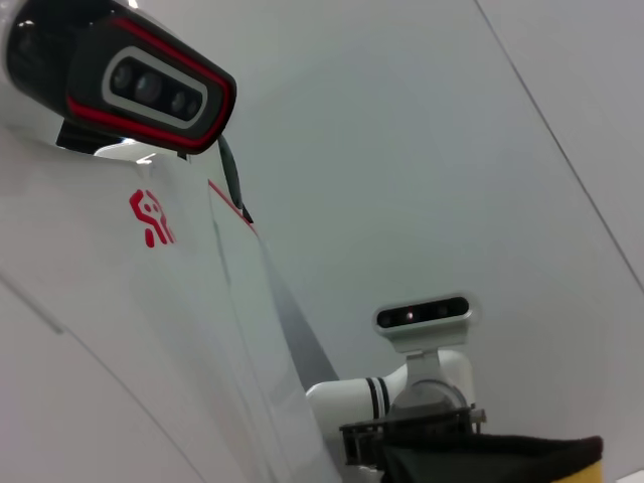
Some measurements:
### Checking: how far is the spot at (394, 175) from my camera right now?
0.79 m

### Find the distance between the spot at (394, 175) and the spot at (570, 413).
0.37 m

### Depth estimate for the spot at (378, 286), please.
0.80 m

